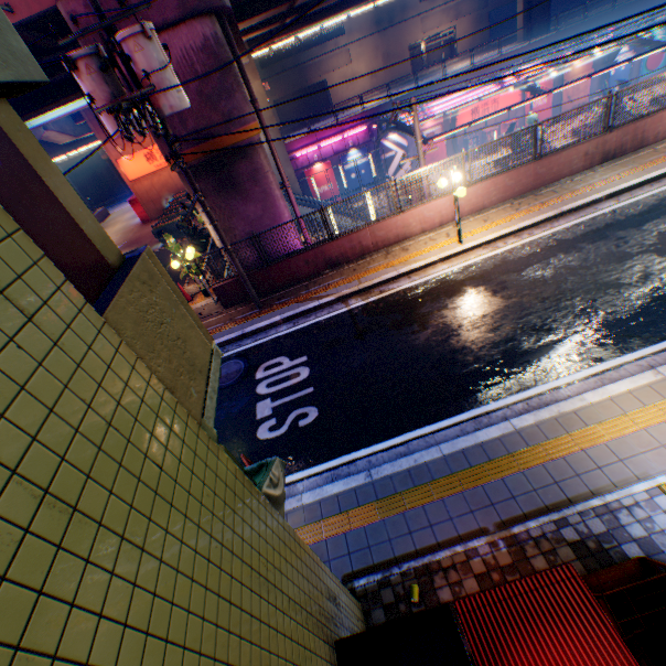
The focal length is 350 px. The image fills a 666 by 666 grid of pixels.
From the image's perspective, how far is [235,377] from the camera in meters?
10.4

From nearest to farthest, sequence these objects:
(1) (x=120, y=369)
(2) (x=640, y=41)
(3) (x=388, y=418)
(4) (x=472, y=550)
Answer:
(1) (x=120, y=369), (4) (x=472, y=550), (3) (x=388, y=418), (2) (x=640, y=41)

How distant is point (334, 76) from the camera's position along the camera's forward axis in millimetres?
45971

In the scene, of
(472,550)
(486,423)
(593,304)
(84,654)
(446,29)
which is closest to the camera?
(84,654)

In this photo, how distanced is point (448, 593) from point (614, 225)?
10.8 metres

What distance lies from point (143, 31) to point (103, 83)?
1.41 meters

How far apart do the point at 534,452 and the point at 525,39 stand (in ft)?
162

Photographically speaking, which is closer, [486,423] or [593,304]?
[486,423]

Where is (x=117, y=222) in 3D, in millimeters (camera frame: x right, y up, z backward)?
(-20598, 10562, -33524)

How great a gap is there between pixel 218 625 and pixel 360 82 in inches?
2241

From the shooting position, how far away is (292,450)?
7.82 metres

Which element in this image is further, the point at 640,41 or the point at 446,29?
the point at 446,29

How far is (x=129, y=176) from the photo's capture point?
86.6 feet

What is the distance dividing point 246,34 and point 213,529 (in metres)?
22.4

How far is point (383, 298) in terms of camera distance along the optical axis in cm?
1116

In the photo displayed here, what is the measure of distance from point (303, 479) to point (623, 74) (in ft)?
151

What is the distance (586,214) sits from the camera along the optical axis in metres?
11.2

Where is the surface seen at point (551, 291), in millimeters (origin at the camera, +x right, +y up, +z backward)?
(5587, 1051, -9075)

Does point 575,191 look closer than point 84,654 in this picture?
No

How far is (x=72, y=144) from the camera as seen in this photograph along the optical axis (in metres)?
28.0

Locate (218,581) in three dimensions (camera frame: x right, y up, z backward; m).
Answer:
(-0.66, -1.45, -2.04)

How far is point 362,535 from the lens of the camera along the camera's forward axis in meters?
5.84

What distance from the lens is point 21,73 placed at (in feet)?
6.33
